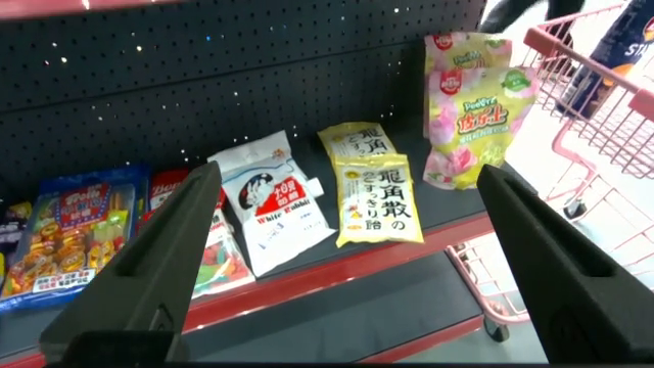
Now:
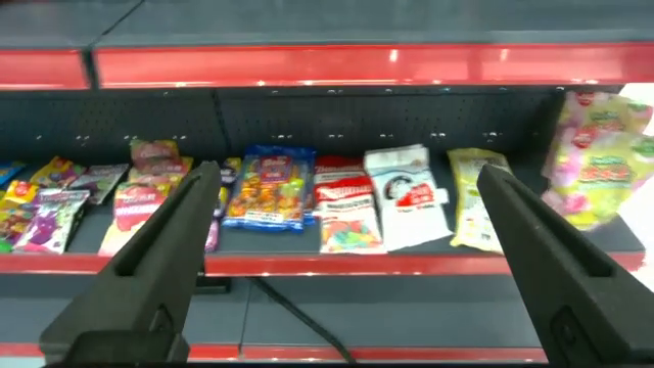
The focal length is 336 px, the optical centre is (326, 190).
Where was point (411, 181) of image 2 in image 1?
[272, 178]
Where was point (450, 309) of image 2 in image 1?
[370, 308]
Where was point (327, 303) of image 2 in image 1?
[227, 347]
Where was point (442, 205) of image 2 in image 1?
[317, 200]
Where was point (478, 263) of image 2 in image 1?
[373, 259]
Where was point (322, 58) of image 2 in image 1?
out of view
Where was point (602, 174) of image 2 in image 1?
[479, 120]
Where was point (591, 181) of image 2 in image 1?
[470, 131]
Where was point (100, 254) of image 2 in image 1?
out of view
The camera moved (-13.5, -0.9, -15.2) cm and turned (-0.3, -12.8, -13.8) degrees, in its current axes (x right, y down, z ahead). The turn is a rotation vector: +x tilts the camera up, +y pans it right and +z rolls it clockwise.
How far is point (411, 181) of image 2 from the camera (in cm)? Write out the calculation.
Match in image 1: (272, 178)
Lens distortion: small
With the camera's turn undone = (272, 178) rotated by (0.3, 12.8, 13.8) degrees = (351, 173)
Shift in x = 351 - 411 = -60 px
Pixels from centre = 351 - 326 = 25 px
Depth = (focal length · move right - pixels from centre · move ahead) / shift = (336 · (-13.5) - 25 · (-15.2)) / (-60) = (-4536 - (-380)) / (-60) = -4156 / (-60) = 69.3 cm
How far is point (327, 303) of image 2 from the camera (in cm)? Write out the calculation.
Match in image 1: (227, 347)
Lens distortion: small
With the camera's turn undone = (227, 347) rotated by (0.3, 12.8, 13.8) degrees = (272, 319)
Shift in x = 272 - 327 = -55 px
Pixels from centre = 272 - 326 = -54 px
Depth = (focal length · move right - pixels from centre · move ahead) / shift = (336 · (-13.5) - (-54) · (-15.2)) / (-55) = (-4536 - 820.8) / (-55) = -5356.8 / (-55) = 97.4 cm
